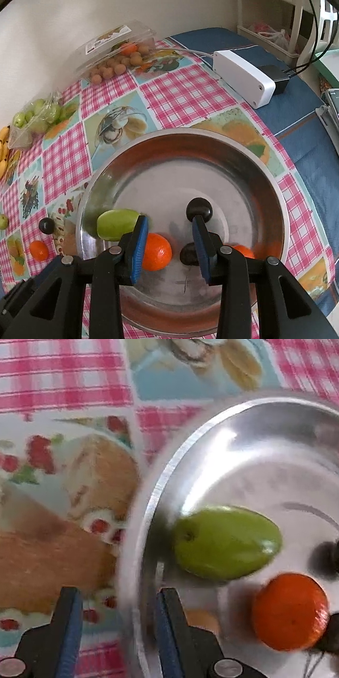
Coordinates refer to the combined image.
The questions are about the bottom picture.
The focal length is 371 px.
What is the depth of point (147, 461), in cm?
20.1
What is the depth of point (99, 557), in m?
0.18
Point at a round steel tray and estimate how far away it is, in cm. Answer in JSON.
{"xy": [259, 426], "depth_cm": 20.0}
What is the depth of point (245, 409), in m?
0.19
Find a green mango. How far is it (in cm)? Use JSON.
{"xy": [226, 543], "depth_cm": 16.0}
